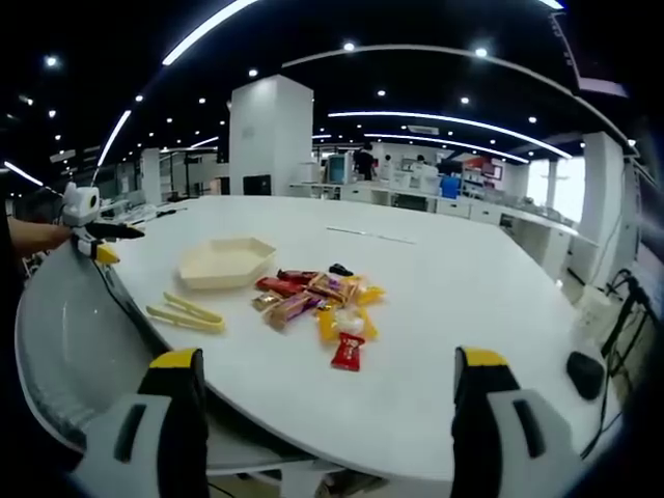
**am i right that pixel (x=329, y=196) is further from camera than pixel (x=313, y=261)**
yes

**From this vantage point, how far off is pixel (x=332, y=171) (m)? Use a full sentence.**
From where the picture was taken, pixel (x=332, y=171) is about 2.66 m away.

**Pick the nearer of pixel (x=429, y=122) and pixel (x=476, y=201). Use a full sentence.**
Measured from the camera, the closer of pixel (x=429, y=122) and pixel (x=476, y=201) is pixel (x=476, y=201).

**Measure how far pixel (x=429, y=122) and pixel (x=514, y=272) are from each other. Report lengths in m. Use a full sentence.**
The direct distance between pixel (x=429, y=122) and pixel (x=514, y=272) works out to 5.94 m.

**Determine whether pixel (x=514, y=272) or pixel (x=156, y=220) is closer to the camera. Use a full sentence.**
Depth-wise, of pixel (x=514, y=272) and pixel (x=156, y=220), the nearer is pixel (x=514, y=272).

